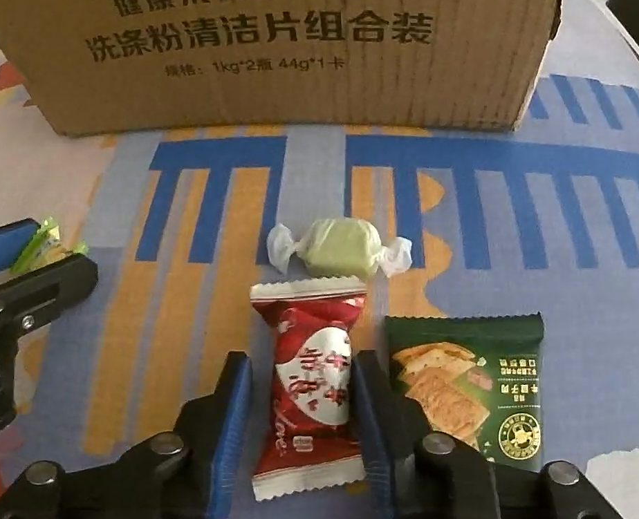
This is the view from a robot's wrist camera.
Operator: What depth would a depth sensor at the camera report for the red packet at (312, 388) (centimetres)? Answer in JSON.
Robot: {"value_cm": 10.8}
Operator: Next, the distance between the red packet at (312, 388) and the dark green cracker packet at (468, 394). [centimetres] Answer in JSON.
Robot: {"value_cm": 4.5}
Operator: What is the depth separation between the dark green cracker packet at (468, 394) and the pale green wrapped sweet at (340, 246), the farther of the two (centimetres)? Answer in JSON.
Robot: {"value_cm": 2.7}
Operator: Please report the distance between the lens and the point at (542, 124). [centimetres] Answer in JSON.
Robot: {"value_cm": 17.4}
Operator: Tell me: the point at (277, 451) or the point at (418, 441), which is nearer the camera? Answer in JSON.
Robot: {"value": "point at (418, 441)"}
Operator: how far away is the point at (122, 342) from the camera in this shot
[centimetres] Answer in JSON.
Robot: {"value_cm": 14.0}
